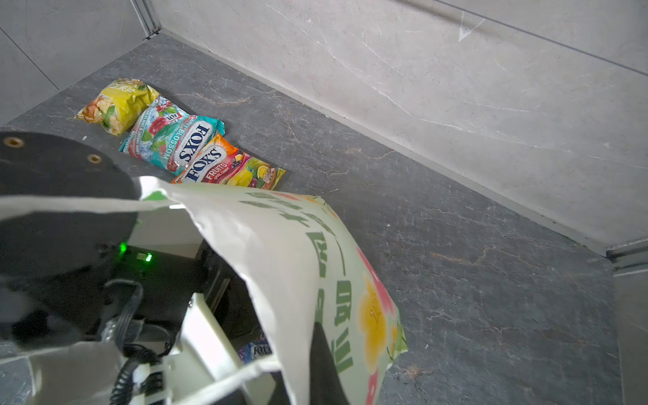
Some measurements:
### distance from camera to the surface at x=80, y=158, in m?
approx. 0.097 meters

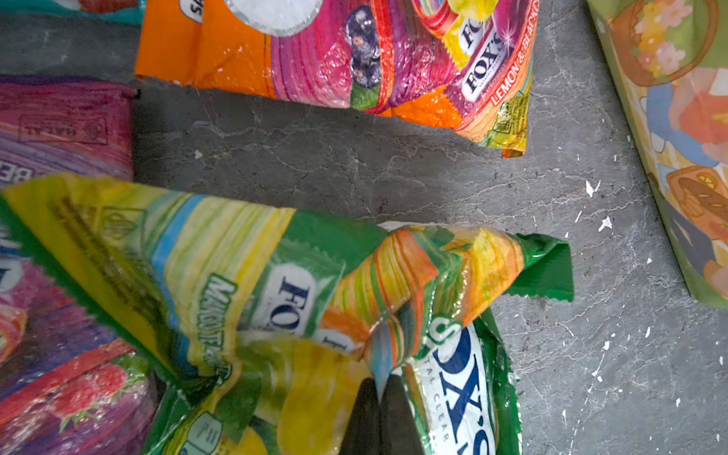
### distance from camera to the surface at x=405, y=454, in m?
approx. 0.066 meters

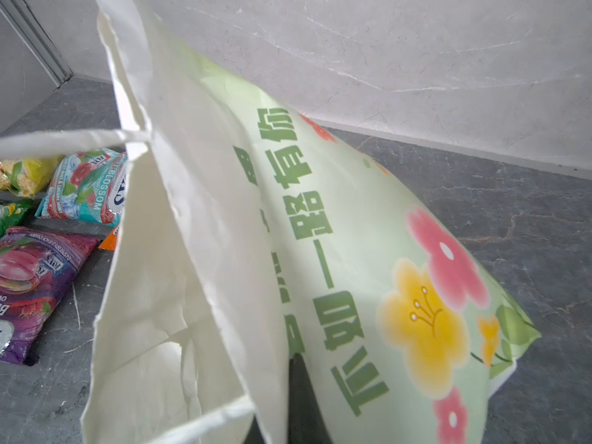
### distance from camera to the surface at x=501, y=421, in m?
approx. 0.239 meters

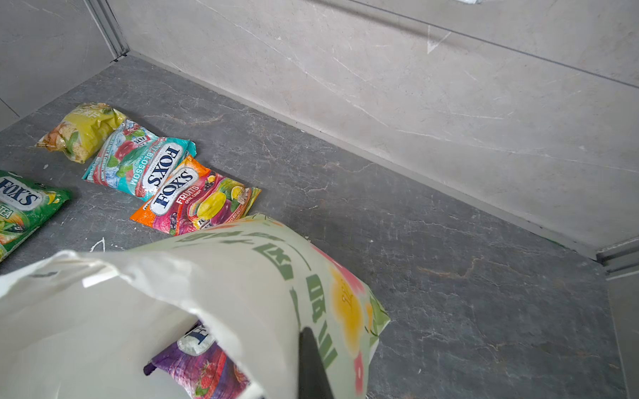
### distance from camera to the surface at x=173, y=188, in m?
approx. 0.367 meters

